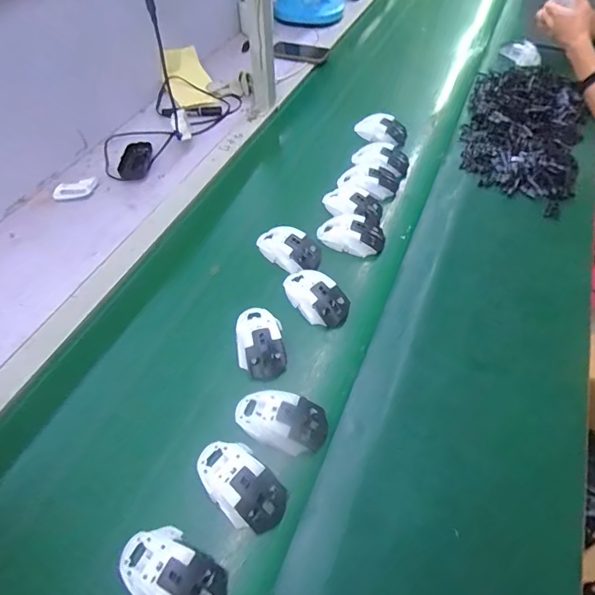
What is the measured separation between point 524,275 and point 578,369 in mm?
160

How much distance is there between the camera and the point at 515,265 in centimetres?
64.5

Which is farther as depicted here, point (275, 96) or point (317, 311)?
point (275, 96)

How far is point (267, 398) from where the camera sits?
0.52 meters

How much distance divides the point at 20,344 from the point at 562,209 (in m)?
0.96

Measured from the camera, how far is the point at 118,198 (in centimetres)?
78.4

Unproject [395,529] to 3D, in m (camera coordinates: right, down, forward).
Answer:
(0.108, 0.256, 0.441)

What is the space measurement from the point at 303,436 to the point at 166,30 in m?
0.89

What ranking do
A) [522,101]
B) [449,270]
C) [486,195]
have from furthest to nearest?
[522,101] > [486,195] > [449,270]

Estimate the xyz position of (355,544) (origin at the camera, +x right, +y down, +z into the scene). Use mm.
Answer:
(63, 269, 435)

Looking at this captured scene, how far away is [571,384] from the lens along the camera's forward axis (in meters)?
0.53

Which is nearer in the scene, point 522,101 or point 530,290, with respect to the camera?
point 530,290

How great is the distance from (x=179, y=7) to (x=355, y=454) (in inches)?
38.80

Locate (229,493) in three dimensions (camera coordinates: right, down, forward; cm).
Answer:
(-7.6, 22.1, 45.0)

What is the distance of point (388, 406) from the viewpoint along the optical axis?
52.5cm

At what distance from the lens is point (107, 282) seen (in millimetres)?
670

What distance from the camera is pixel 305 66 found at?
1.05 meters

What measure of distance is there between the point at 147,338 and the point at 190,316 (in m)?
0.07

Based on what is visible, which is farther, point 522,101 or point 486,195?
point 522,101

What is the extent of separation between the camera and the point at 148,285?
0.65m

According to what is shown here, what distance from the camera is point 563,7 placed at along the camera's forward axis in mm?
910

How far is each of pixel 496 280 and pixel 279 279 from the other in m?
0.34

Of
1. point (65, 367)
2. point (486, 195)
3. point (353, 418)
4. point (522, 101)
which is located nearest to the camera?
point (353, 418)
